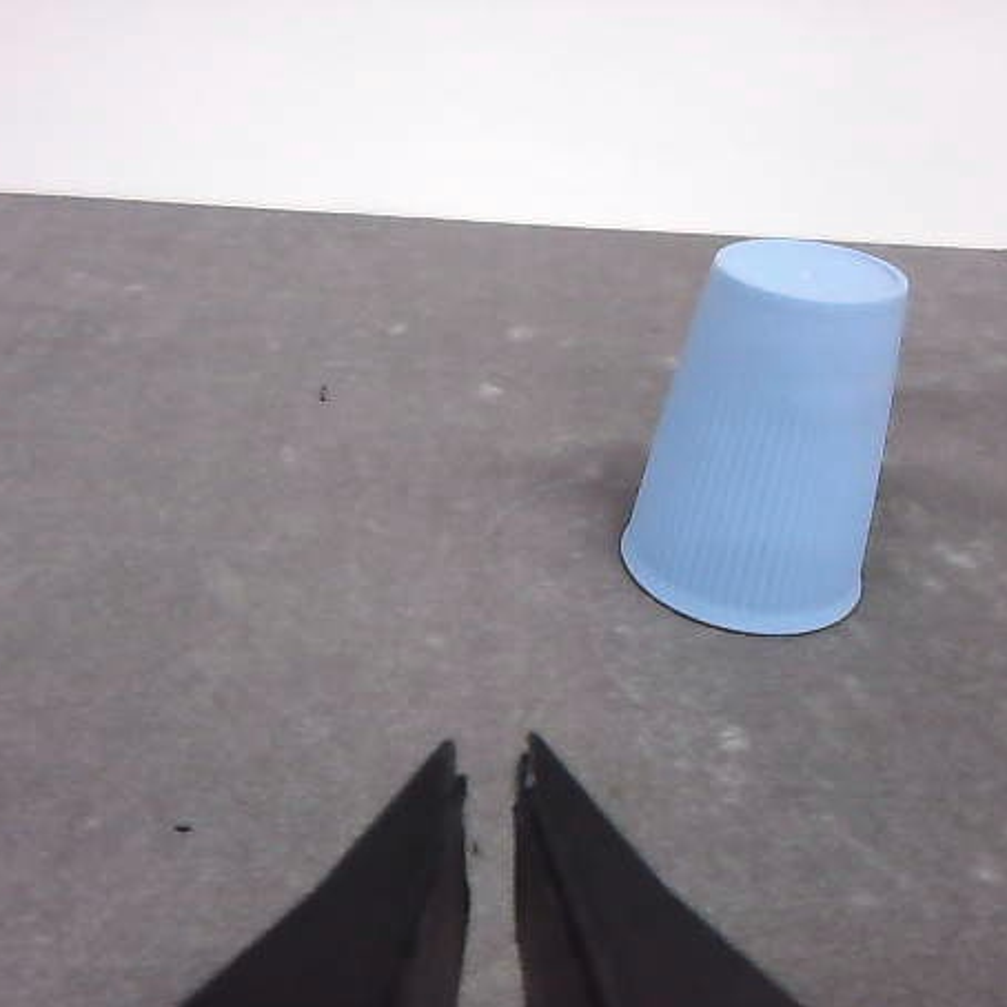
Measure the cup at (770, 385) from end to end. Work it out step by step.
True size ≈ 12.6 cm
Edge pixels: (731, 629), (794, 239)
Apparent size = √((794 - 731)² + (629 - 239)²) = 395 px
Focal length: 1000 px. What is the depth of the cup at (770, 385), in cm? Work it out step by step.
Distance from the camera = focal length × true size / apparent size = 1000 × 12.6 / 395 = 31.9 cm
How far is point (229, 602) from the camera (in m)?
0.328
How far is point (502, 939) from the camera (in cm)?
23.0
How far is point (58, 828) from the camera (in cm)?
24.9
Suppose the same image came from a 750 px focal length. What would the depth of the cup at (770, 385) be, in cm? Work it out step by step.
Distance from the camera = focal length × true size / apparent size = 750 × 12.6 / 395 = 23.9 cm
